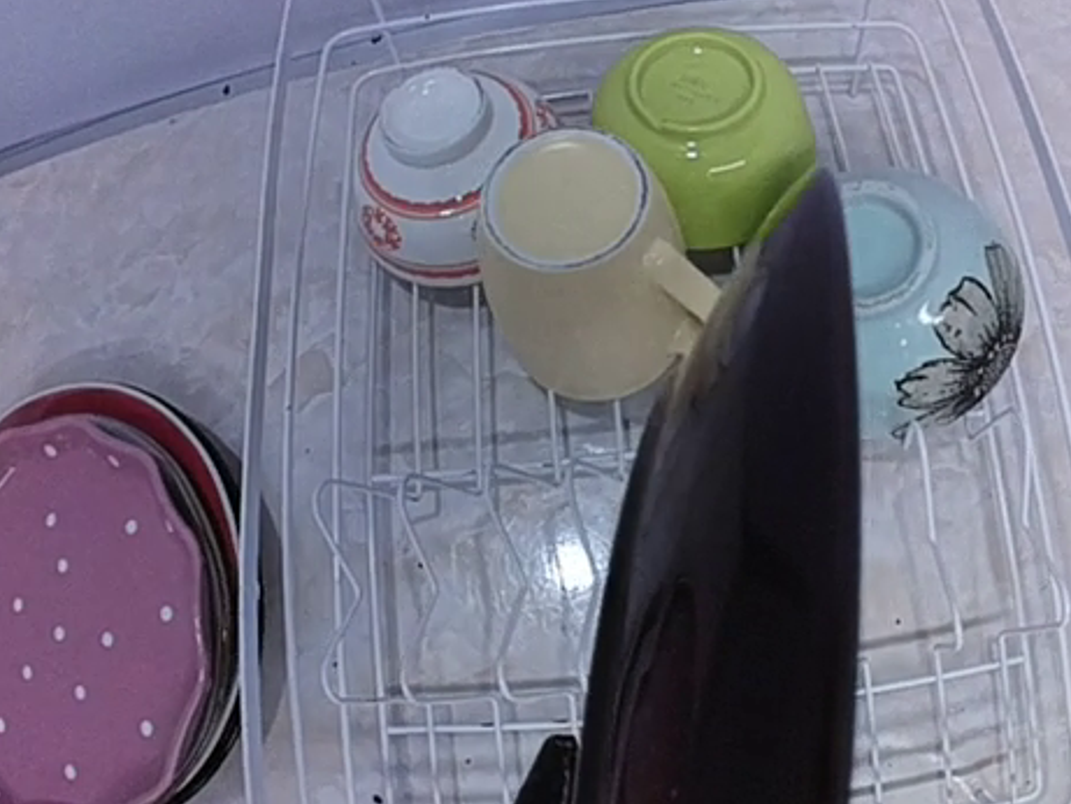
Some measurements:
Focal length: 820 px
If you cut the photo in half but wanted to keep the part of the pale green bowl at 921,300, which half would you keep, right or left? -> Right.
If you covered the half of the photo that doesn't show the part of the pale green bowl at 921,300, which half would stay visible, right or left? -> Right.
